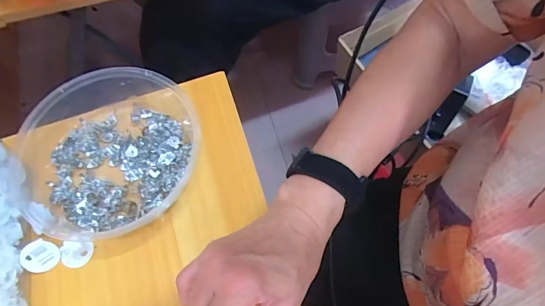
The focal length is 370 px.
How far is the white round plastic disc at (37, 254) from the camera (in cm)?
36.5
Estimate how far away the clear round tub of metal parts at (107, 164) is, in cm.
38.2
